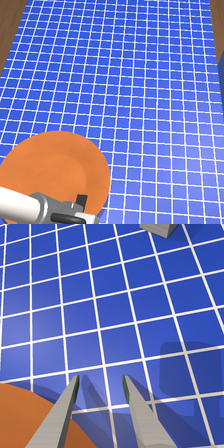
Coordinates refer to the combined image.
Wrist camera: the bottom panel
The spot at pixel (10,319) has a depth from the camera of 17 centimetres.
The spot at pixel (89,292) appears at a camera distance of 17 centimetres.
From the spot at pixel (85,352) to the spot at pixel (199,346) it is 9 centimetres.
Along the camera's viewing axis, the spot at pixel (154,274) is 17 centimetres out.
